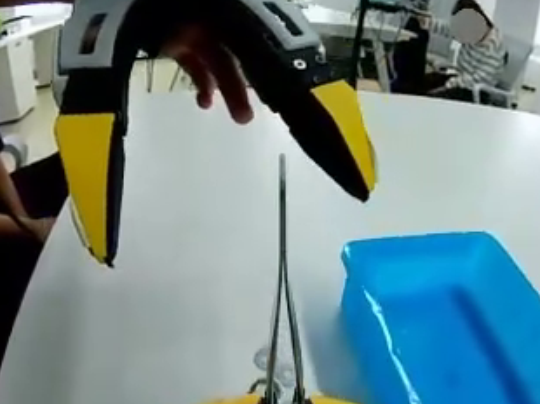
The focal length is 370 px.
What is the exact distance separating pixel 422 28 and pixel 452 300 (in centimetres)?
225.8

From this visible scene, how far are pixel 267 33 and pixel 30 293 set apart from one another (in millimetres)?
249

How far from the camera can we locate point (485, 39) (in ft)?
5.89

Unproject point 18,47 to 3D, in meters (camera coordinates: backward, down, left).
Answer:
(-2.450, -1.378, 2.182)

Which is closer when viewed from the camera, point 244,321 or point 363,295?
point 363,295

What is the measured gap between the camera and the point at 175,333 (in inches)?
8.73

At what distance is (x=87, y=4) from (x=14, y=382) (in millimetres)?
219

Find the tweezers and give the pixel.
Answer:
(283, 296)

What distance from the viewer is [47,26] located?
294.5cm

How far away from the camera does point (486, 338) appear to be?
215mm

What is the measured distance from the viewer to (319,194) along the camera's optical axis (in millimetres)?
367

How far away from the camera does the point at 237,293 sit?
0.25m

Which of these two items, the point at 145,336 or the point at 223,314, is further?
the point at 223,314

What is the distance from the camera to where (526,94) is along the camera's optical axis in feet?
8.60

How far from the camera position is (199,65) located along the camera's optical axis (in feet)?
0.68

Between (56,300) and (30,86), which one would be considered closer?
(56,300)

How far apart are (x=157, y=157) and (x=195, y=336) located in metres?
0.26

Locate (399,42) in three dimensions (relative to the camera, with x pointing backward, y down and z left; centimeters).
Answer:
(-214.2, -105.4, -82.4)
